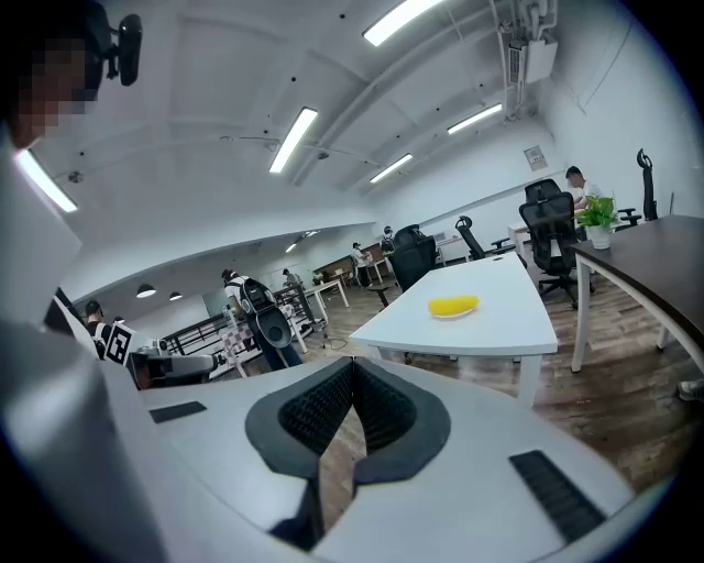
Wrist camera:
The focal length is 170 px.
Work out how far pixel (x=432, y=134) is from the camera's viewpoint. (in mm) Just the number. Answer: 3023
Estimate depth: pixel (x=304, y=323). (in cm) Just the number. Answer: 335.2
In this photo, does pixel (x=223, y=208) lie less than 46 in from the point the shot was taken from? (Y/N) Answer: N.
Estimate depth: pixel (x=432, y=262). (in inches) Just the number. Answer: 53.9
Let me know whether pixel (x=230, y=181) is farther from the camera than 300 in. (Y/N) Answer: N.
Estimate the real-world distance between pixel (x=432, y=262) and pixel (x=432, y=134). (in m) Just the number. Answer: 3.814
